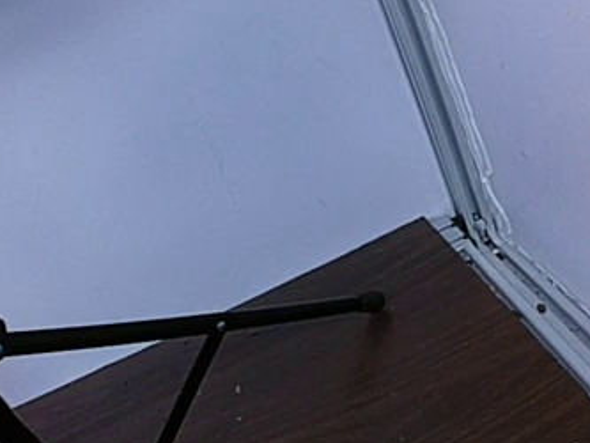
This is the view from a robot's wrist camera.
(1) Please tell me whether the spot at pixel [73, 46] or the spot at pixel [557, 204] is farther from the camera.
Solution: The more distant is the spot at pixel [73, 46].
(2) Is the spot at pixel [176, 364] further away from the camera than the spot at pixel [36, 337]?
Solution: yes
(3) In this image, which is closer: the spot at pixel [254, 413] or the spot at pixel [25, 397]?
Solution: The spot at pixel [254, 413] is nearer the lens.
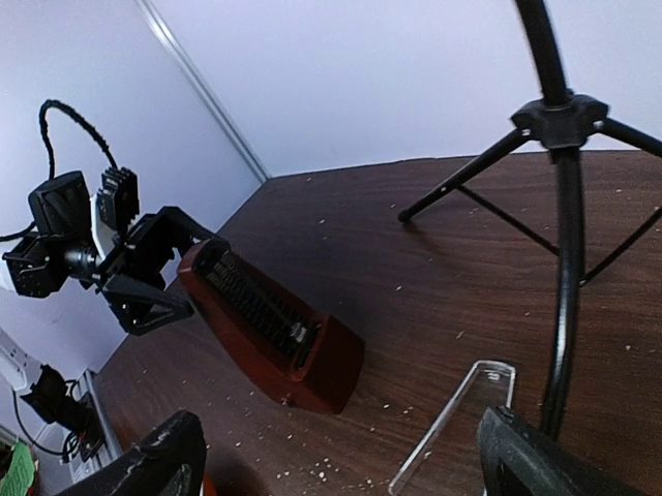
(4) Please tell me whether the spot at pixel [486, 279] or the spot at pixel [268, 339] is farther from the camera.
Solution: The more distant is the spot at pixel [486, 279].
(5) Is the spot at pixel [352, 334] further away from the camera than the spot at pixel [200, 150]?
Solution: no
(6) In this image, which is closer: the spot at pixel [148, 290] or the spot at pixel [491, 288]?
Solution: The spot at pixel [148, 290] is nearer the lens.
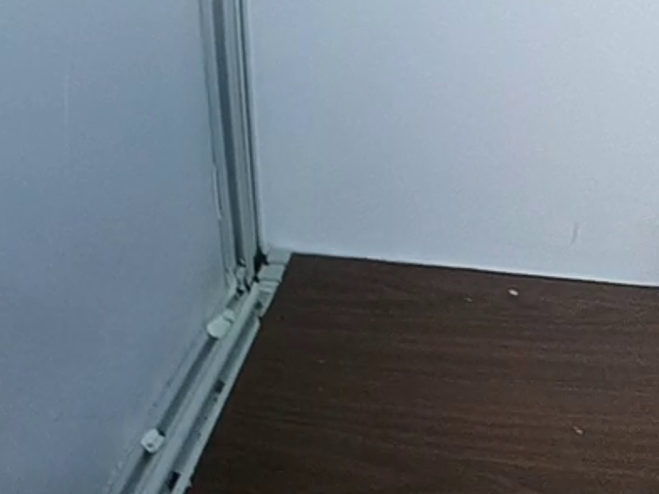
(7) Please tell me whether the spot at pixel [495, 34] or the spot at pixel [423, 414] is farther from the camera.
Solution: The more distant is the spot at pixel [495, 34].
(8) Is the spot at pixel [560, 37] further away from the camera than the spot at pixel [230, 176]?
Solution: no
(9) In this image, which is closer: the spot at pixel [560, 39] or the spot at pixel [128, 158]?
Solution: The spot at pixel [128, 158] is nearer the lens.
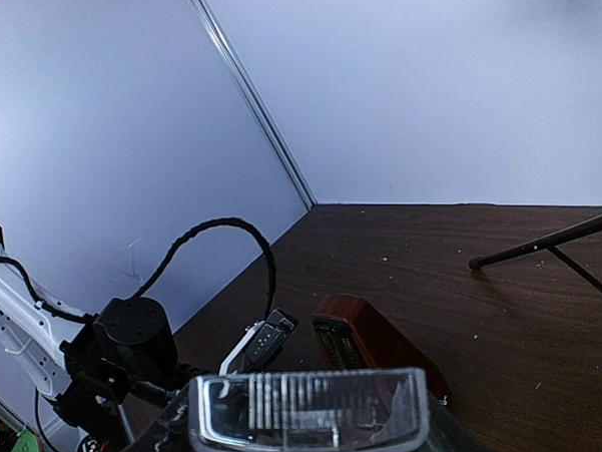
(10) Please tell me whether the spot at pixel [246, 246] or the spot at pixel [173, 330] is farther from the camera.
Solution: The more distant is the spot at pixel [246, 246].
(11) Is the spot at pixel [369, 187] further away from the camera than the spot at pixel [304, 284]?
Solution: yes
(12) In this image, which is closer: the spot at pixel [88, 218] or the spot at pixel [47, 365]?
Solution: The spot at pixel [47, 365] is nearer the lens.
